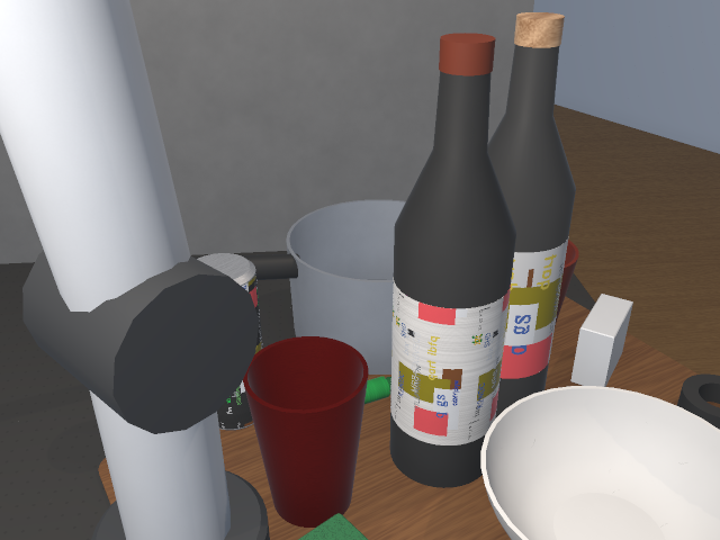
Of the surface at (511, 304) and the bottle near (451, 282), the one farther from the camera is the surface at (511, 304).
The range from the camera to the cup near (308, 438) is 41.0cm.
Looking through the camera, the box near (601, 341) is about 56.2cm away.
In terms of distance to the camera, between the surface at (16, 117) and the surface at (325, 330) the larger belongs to the surface at (325, 330).
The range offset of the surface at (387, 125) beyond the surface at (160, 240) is 64.3cm.
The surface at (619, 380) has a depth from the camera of 59.5cm.
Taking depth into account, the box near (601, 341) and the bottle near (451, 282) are 21.5cm apart.
